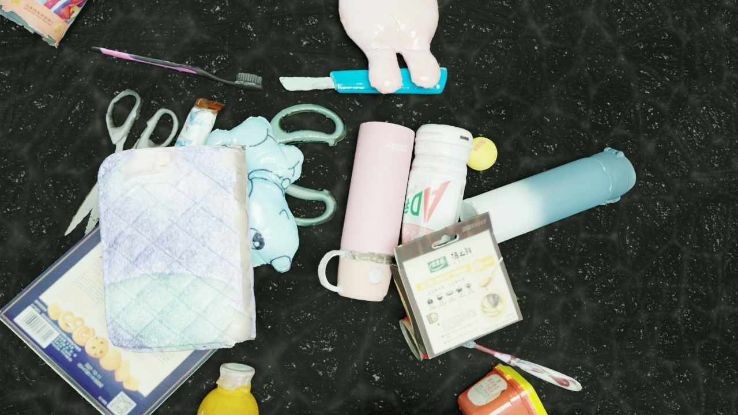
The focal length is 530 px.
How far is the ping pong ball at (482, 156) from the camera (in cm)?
64.7
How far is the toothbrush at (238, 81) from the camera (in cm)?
59.8
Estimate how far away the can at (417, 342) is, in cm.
62.7
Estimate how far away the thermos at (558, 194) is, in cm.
65.0
